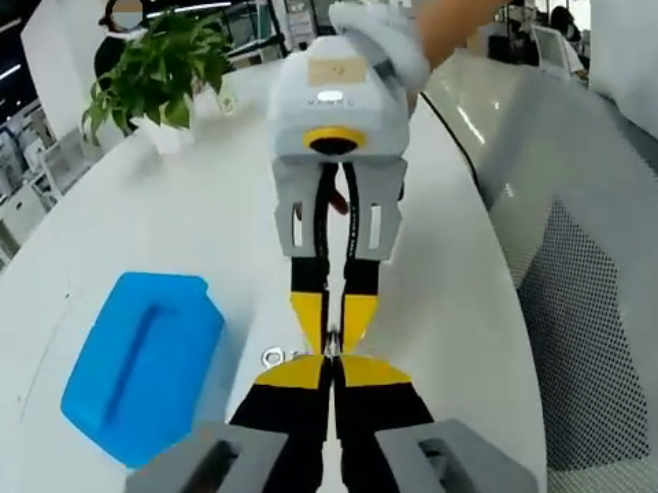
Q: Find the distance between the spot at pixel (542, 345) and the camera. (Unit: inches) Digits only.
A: 7.4
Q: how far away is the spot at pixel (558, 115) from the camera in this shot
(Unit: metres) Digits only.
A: 0.197
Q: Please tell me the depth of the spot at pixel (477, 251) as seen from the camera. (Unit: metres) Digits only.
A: 0.253
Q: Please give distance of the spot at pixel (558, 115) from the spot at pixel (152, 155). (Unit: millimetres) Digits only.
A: 853
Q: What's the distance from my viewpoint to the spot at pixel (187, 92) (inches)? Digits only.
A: 19.8
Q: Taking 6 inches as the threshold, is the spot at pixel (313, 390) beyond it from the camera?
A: No.
